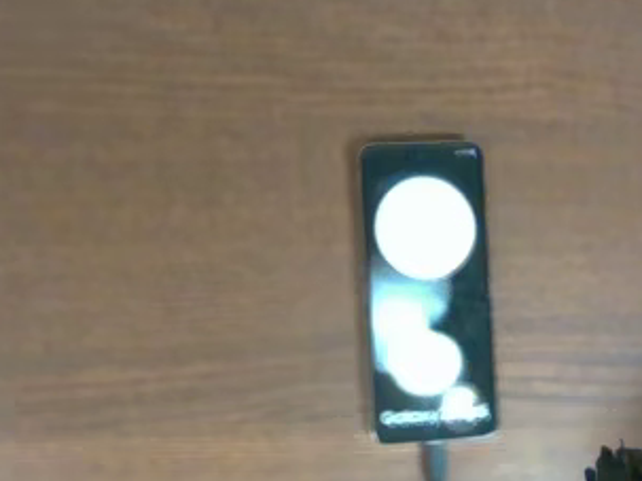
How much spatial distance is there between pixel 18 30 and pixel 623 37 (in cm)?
35.2

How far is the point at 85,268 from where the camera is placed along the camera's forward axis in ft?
1.212

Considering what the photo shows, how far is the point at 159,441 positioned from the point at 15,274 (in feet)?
0.392

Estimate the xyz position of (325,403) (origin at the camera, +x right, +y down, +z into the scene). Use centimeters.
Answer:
(0.2, 9.0, 38.1)

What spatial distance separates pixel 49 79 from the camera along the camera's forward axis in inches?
14.69

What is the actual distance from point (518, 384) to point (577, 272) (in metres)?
0.074

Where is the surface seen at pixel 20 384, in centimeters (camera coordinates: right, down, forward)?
(-16.2, 7.7, 36.1)

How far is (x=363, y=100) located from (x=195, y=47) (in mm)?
99

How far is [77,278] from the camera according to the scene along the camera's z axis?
368mm

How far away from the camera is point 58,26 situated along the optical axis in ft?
1.231

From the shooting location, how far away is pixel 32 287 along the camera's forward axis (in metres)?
0.365

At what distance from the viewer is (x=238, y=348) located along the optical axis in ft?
1.237

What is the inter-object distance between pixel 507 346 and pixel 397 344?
0.214 feet

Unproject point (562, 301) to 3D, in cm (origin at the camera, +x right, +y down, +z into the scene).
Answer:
(13.8, 3.5, 40.3)

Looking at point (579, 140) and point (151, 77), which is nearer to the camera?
point (151, 77)

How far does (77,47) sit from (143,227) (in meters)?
0.108

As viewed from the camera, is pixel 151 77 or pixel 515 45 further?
pixel 515 45

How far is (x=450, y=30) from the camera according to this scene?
40.4 centimetres

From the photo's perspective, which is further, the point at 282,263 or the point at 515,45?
the point at 515,45

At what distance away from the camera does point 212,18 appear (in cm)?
38.7

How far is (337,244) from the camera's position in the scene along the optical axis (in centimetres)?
38.8
